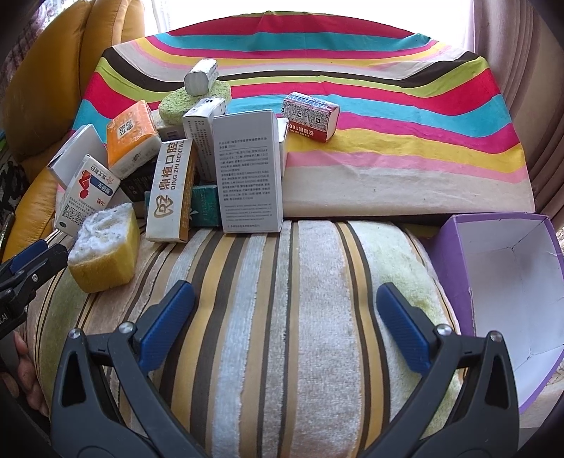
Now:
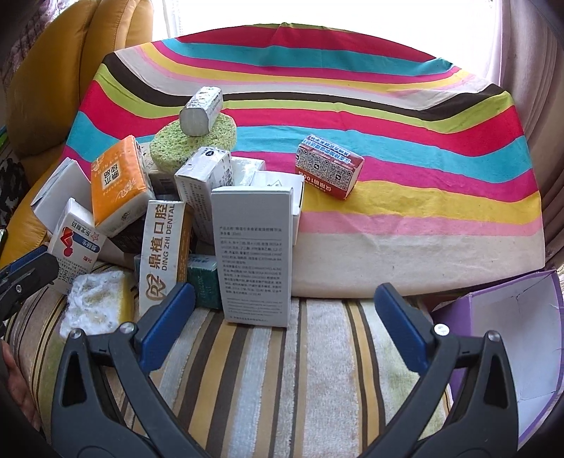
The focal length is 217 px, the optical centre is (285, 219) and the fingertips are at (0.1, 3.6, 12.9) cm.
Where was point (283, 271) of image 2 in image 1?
[270, 173]
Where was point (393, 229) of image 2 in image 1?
[372, 163]
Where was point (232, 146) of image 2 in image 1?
[228, 101]
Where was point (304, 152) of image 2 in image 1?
[288, 104]
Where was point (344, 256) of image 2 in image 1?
[328, 182]
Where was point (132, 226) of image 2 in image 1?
[142, 168]
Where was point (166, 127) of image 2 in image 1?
[171, 94]
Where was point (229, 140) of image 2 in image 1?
[225, 95]
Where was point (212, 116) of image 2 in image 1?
[211, 79]
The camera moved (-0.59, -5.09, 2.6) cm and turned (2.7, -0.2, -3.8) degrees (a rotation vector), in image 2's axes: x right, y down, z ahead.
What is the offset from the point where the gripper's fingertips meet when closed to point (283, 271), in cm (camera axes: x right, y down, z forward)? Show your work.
Match in image 1: (270, 173)
Lens distortion: small
Corrected for the turn = (270, 173) rotated by (-2.7, 0.2, 3.8) degrees = (274, 183)
Disparity in y = 183 - 271 = -88 px
Pixels from centre = 183 - 219 = -36 px
Depth = (focal length × move down - pixels from centre × move ahead) / disparity = (217 × (-5.09) - (-36) × 2.6) / (-88) = (-1104.53 - (-93.6)) / (-88) = -1010.93 / (-88) = 11.5 cm
Right of the camera = (x - centre x) × depth / focal length = (283 - 285) × 11.5 / 217 = -0.1 cm
Down from the camera = (y - centre y) × depth / focal length = (271 - 219) × 11.5 / 217 = 2.8 cm
From the fingertips = (right, down, depth) - fingertips = (-0.1, 2.8, 11.5) - (0.1, 3.6, 12.9) = (-0.2, -0.8, -1.4) cm
Between the fingers? maybe
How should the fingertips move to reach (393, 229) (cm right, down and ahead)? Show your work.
Match in image 1: (372, 163)
Lens distortion: too large to triangulate
Depth by eye ≈ 18.2 cm
Right of the camera ≈ 9.9 cm
Down from the camera ≈ 1.0 cm
From the fingertips = (right, down, depth) - fingertips = (9.9, 1.0, 18.2) - (0.1, 3.6, 12.9) = (9.8, -2.6, 5.3) cm
Between the fingers? no
